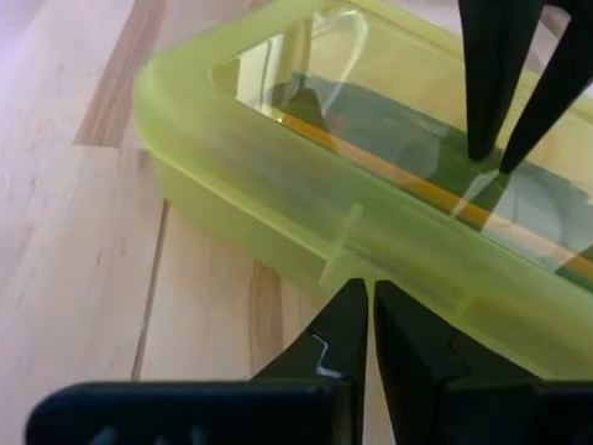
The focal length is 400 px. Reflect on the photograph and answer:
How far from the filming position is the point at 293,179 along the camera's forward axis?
114 millimetres

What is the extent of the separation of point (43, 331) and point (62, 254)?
0.03m

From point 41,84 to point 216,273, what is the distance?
142mm

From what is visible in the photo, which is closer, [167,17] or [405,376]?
[405,376]

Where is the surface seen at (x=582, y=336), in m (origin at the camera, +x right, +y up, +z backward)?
(0.071, -0.028, -0.092)

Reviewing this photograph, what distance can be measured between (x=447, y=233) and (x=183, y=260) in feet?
0.29

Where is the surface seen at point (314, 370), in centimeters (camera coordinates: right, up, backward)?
(0.3, -2.2, -6.0)

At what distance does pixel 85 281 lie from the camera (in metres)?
0.14

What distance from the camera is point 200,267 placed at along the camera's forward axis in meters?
0.14

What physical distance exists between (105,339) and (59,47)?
0.581 ft

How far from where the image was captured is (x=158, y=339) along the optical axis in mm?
127

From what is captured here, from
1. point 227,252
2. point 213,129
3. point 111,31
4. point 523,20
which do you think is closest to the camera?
point 523,20

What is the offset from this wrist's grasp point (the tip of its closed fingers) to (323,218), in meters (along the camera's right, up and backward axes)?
(-0.013, 0.021, -0.002)

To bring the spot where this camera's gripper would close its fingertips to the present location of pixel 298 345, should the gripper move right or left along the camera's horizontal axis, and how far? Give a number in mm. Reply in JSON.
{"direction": "left", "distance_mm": 20}

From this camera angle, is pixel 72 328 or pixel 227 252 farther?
pixel 227 252

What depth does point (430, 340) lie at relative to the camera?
0.07m

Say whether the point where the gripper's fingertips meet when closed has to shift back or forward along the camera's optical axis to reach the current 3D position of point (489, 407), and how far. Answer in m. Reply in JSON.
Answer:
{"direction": "back", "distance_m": 0.066}

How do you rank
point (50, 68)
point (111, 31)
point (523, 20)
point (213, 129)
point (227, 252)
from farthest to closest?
point (111, 31), point (50, 68), point (227, 252), point (213, 129), point (523, 20)

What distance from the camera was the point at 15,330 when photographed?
4.81 inches

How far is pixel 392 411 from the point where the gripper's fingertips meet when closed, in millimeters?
32

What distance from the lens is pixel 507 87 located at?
0.11 metres

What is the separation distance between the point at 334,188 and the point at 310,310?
48 millimetres

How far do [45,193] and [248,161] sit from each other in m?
0.09

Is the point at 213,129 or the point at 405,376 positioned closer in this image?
the point at 405,376

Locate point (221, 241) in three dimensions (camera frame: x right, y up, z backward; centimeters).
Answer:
(-2.7, -0.7, -14.9)

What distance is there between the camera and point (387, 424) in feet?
0.40

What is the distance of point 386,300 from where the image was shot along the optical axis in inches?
3.45
